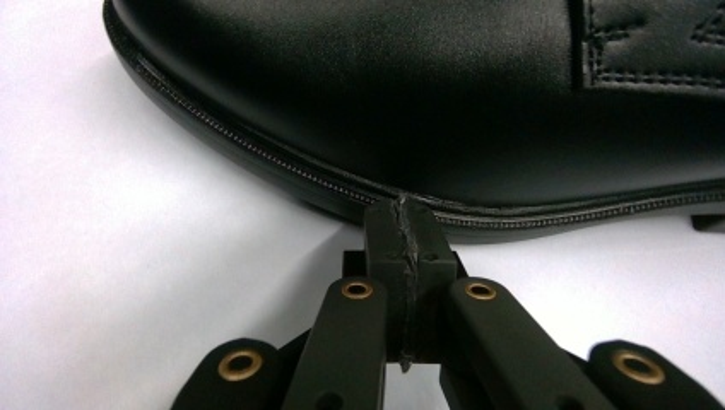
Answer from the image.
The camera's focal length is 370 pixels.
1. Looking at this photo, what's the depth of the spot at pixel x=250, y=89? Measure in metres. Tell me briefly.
I'd say 0.094 metres.
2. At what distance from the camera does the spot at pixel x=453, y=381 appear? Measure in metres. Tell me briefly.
0.071 metres, roughly.
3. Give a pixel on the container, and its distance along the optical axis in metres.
I can't spot any container.
